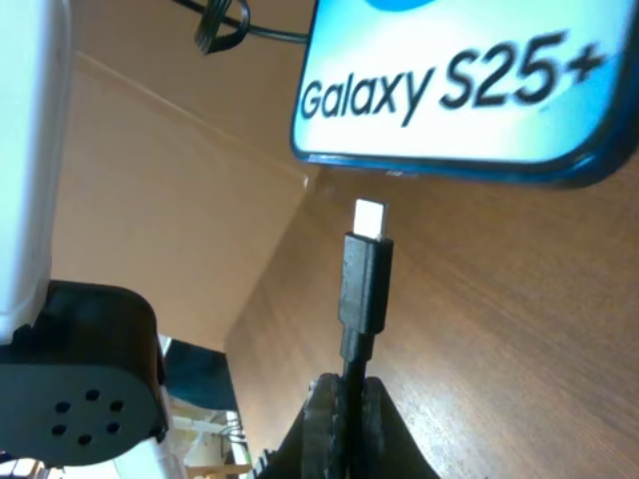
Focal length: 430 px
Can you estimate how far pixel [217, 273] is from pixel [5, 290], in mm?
around 652 millimetres
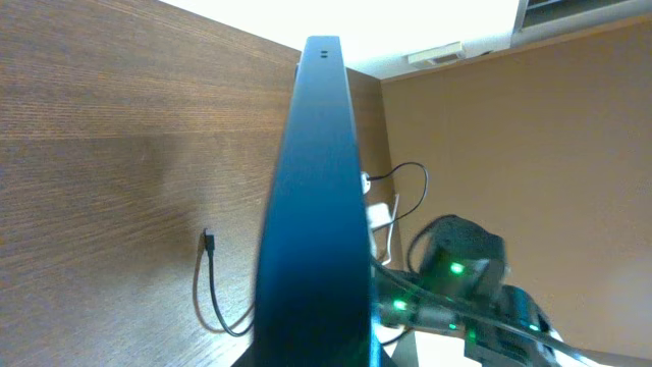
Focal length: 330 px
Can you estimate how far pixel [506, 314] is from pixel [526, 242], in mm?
around 700 millimetres
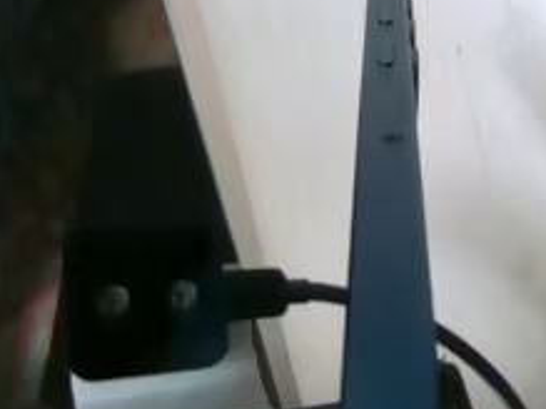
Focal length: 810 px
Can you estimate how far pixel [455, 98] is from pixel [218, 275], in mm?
around 282 millimetres
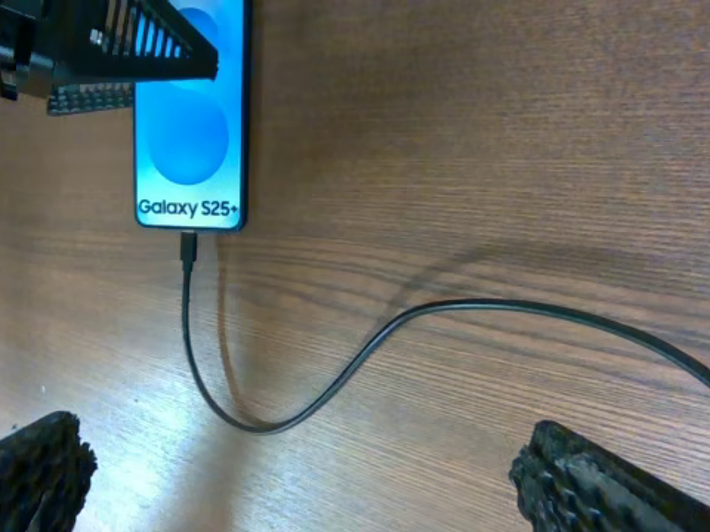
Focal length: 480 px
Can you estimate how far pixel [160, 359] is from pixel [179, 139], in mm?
around 159 millimetres
